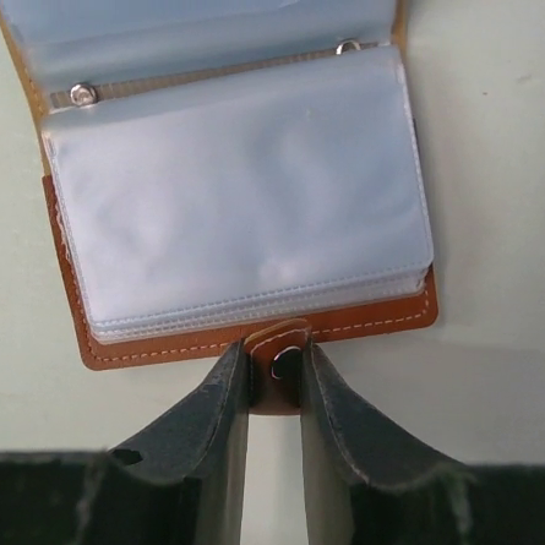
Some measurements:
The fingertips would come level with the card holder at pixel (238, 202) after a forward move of 2.5 centimetres.
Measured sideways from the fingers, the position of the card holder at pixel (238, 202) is 0.9 centimetres left.
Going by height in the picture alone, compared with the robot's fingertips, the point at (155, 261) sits higher.
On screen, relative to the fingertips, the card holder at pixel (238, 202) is higher.
